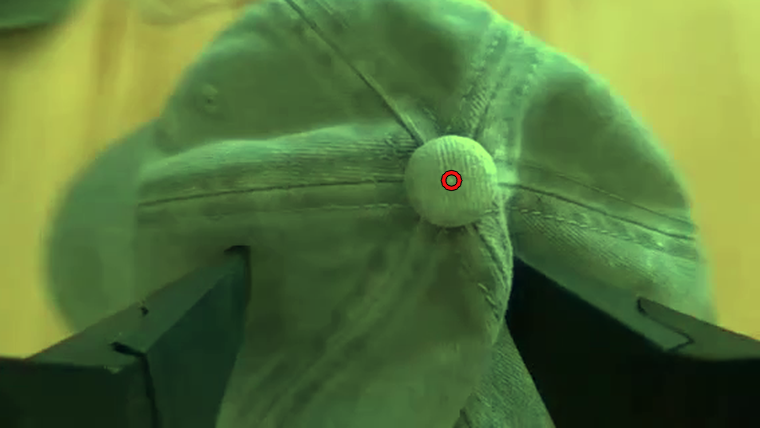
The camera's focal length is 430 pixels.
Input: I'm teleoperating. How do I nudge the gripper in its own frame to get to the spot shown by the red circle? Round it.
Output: right by 0.01 m / up by 0.03 m / back by 0.02 m
